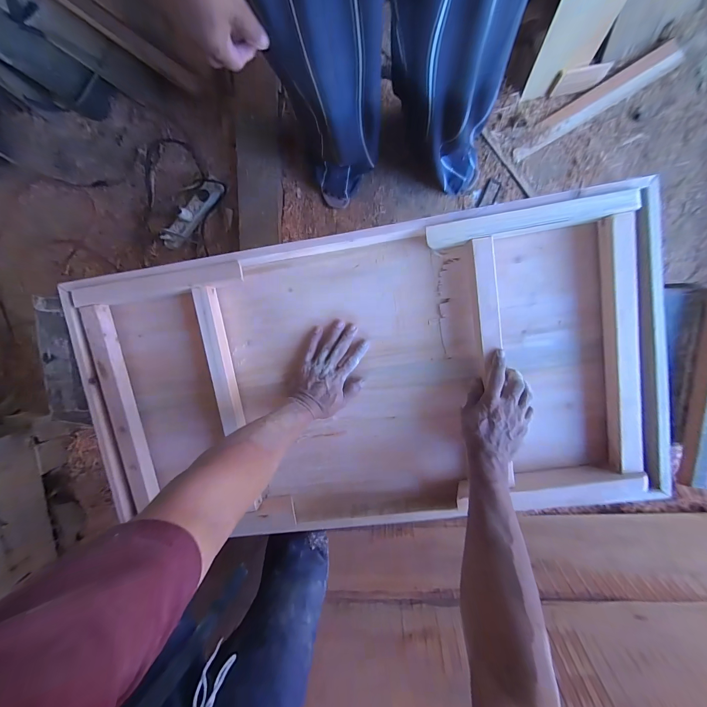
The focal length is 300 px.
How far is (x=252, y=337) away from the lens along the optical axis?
0.534 meters

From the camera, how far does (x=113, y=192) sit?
991 mm

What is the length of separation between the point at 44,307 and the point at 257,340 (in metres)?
0.422

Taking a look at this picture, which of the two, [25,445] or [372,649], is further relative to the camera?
[25,445]

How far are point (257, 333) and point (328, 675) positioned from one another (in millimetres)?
718

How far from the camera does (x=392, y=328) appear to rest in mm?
523

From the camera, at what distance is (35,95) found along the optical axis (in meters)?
0.839

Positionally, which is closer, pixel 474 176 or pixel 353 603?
pixel 353 603

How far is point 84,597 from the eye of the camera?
15.3cm

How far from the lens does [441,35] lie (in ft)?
1.246

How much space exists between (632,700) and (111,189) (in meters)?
1.815

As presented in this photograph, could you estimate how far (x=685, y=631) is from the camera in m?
0.643

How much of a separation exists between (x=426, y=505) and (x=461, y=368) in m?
0.247

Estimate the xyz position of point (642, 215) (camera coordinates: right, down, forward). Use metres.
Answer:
(0.414, -0.197, 0.432)

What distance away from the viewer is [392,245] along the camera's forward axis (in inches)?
19.53

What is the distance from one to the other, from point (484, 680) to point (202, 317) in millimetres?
567

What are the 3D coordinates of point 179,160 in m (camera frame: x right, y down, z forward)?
(-0.556, -0.619, 0.966)

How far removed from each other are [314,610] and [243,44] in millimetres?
854

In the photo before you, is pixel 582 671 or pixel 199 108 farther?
pixel 199 108

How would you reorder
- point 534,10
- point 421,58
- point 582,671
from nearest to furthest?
point 421,58, point 582,671, point 534,10

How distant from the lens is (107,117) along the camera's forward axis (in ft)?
3.185

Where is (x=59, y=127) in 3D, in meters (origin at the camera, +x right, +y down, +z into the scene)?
(-0.934, -0.718, 0.960)

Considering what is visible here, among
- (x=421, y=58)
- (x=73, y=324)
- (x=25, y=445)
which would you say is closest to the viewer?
(x=421, y=58)
